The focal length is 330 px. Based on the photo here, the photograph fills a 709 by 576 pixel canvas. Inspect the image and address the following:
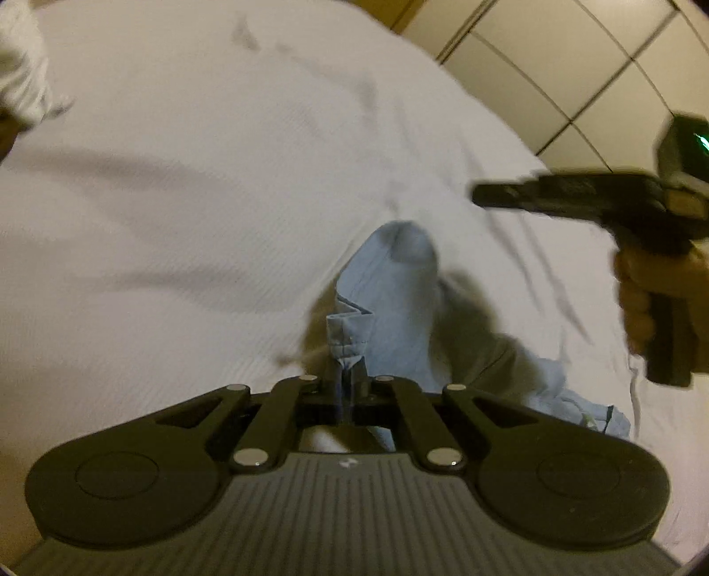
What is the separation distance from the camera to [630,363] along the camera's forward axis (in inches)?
20.67

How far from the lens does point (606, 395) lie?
1.347 feet

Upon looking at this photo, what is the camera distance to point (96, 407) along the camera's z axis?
11.2 cm

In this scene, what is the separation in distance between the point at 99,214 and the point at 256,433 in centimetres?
17.1

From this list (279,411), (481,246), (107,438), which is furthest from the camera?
(481,246)

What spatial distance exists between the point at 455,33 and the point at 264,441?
1.935m

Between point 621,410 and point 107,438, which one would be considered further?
point 621,410

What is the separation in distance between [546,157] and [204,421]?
6.511 feet

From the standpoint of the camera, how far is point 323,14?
1.782 ft

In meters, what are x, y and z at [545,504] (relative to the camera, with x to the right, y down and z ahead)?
(0.035, 0.038, 0.044)

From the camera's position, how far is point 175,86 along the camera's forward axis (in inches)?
9.04

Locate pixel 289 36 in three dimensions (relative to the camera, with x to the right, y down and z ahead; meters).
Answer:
(-0.093, -0.380, 0.377)

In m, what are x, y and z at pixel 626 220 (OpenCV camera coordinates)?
(0.160, -0.044, 0.144)

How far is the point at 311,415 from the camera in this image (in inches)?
3.90

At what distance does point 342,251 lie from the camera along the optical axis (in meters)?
0.237

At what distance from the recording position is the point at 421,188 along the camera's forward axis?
335mm

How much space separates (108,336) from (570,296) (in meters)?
0.566

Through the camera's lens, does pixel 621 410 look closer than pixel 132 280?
No

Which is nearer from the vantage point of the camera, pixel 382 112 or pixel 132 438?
pixel 132 438

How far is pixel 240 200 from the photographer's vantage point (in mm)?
210

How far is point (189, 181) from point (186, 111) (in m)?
0.087

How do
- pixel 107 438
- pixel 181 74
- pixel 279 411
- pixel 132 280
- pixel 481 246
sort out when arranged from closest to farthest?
pixel 107 438, pixel 279 411, pixel 132 280, pixel 181 74, pixel 481 246

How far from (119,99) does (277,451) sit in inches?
11.68
